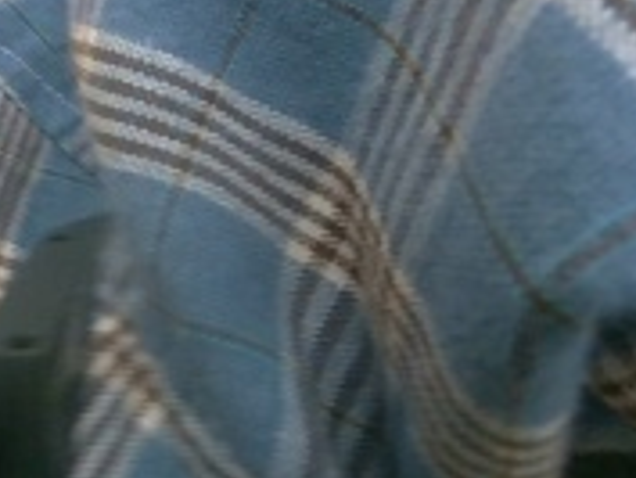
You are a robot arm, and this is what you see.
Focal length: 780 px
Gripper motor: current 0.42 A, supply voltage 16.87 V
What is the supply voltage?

The supply voltage is 16.87 V.

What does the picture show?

It shows a blurry close-up of rumpled blue fabric with white and brown stripes.

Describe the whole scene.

Folded blue plaid cloth fills almost the entire view, with bands of white and brown or grey stripes crossing it and thin dark lines between them. A dark, rounded shape sits at the lower left edge, and there are dark areas at the lower right. The image is soft and blurry.

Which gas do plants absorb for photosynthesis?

Plants absorb carbon dioxide for photosynthesis.

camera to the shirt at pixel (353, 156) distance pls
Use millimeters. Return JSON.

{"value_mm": 64}

